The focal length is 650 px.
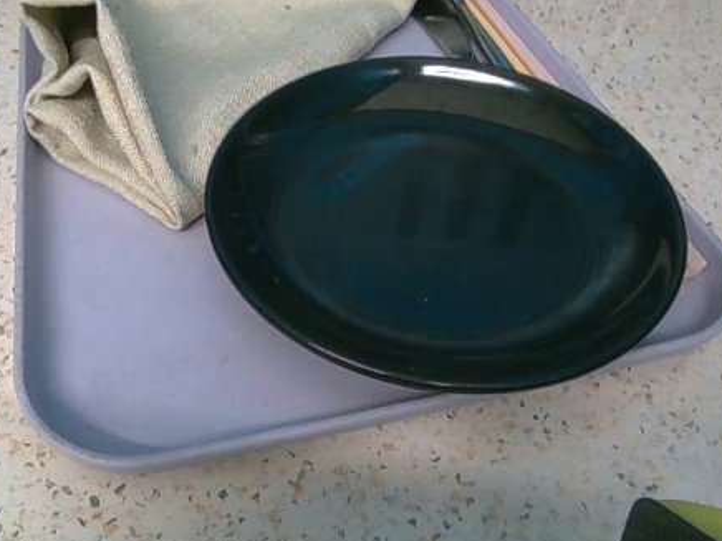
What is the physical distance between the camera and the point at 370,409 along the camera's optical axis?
0.585 feet

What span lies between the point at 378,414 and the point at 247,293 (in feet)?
0.16

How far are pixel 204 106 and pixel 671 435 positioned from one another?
182 mm

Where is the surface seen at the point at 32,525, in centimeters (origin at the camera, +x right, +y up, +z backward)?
(-8.2, -6.4, -15.2)

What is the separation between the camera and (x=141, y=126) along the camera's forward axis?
20.5 centimetres

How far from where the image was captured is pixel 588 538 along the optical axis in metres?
0.17

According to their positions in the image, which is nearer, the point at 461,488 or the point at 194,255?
the point at 461,488

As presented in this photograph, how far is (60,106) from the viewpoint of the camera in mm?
220

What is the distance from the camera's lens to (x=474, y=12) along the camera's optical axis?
0.31m

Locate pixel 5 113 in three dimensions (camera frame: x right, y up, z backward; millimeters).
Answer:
(-145, 64, -253)

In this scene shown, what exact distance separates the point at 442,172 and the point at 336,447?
10.3cm

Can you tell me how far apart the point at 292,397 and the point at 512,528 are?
66 mm

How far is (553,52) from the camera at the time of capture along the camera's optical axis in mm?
296

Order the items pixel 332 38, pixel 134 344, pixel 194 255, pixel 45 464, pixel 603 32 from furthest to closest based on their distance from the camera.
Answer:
pixel 603 32, pixel 332 38, pixel 194 255, pixel 134 344, pixel 45 464

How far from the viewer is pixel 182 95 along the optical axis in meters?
0.23

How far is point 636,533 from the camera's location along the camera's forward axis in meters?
0.09

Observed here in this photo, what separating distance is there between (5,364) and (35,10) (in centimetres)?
11.4

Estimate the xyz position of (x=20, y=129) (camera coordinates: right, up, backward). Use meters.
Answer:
(-0.127, 0.053, -0.232)

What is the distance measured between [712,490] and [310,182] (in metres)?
0.15

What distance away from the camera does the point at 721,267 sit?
0.22 meters

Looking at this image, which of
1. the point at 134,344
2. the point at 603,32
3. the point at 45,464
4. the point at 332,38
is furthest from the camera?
the point at 603,32

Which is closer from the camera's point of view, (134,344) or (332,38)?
(134,344)

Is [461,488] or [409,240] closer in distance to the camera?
[461,488]
